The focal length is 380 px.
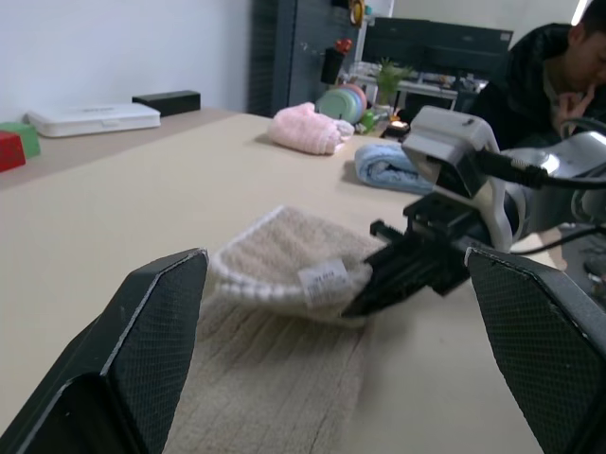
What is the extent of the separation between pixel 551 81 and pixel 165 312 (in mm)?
1168

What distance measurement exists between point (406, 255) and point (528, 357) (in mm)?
177

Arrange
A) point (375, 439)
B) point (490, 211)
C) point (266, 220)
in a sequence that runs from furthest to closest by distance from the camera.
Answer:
point (266, 220) → point (490, 211) → point (375, 439)

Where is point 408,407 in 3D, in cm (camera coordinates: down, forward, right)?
(10.2, 21.1, 6.0)

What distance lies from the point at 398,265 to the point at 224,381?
0.13 meters

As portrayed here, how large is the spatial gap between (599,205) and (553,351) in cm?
28.3

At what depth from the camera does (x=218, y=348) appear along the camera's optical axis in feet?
0.73

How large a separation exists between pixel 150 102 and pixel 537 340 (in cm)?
77.0

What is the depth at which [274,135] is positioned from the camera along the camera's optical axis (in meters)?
0.66

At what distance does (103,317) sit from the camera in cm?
6.4

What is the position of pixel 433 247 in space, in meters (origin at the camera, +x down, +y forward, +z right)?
(0.012, 0.244, 0.085)

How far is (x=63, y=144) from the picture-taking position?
1.784 feet

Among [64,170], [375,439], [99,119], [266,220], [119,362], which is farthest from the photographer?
[99,119]

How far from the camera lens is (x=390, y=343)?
254 millimetres

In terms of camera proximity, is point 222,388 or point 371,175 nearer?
point 222,388

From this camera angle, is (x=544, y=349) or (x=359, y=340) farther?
(x=359, y=340)

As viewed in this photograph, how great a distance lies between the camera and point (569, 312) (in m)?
0.06

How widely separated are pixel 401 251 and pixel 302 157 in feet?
1.31

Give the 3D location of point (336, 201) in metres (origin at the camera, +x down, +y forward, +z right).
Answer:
(-0.033, 0.471, 0.042)

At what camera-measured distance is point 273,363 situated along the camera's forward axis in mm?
218

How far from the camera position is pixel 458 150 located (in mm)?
213

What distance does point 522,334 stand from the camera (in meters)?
0.08
